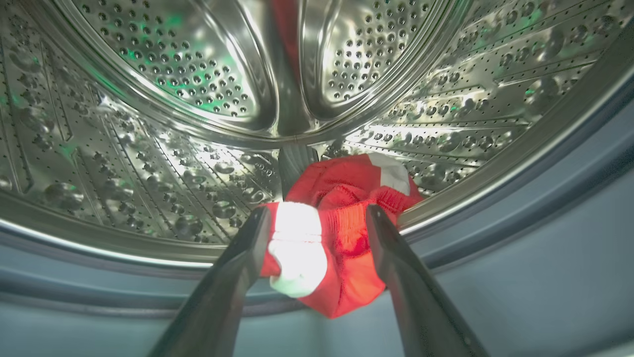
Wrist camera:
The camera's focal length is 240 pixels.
- What's the distance from my viewpoint to the surface at (54, 261)? Use a full sentence.
- In this image, the depth of the surface at (54, 261) is roughly 0.130 m.
- What's the distance from my viewpoint to the surface at (140, 275)? Use a full sentence.
- In this image, the depth of the surface at (140, 275) is roughly 0.150 m.
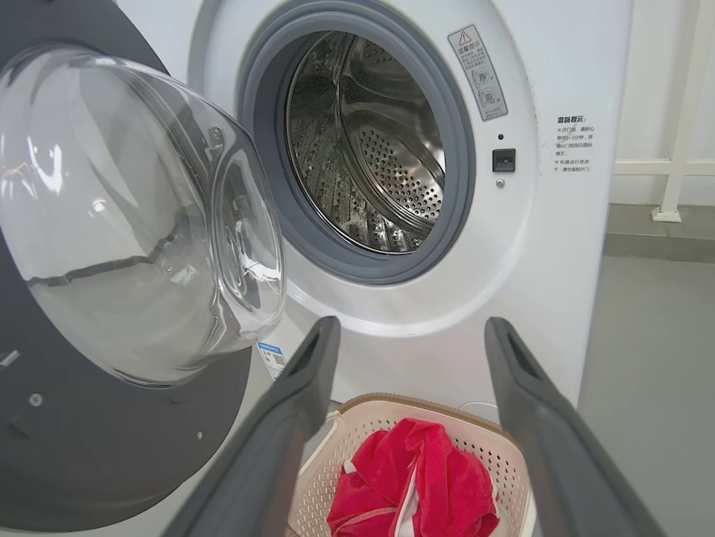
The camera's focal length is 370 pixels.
- What's the distance from my viewpoint to the surface at (703, 87)? Use a full sentence.
- In this image, the depth of the surface at (703, 87) is roughly 0.823 m.
- What's the distance from my viewpoint to the surface at (647, 346)? Use a full sentence.
- In this image, the depth of the surface at (647, 346) is roughly 0.678 m.
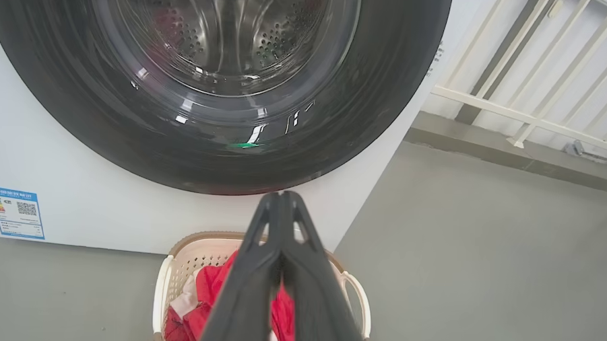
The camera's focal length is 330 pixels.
- What's the distance from my viewpoint to the surface at (277, 65)? Use a full sentence.
- In this image, the depth of the surface at (277, 65) is roughly 0.433 m.
- What's the distance from my viewpoint to the surface at (52, 325)? Use a full sentence.
- In this image, the depth of the surface at (52, 325) is roughly 0.452 m.
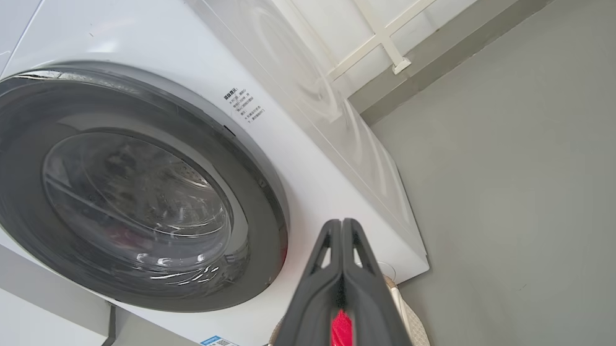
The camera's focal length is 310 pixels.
- What's the distance from my viewpoint to the surface at (203, 298)? Use a full sentence.
- In this image, the depth of the surface at (203, 298) is roughly 0.582 m.
- What's the distance from my viewpoint to the surface at (305, 102)? Use a full sentence.
- In this image, the depth of the surface at (305, 102) is roughly 0.488 m.
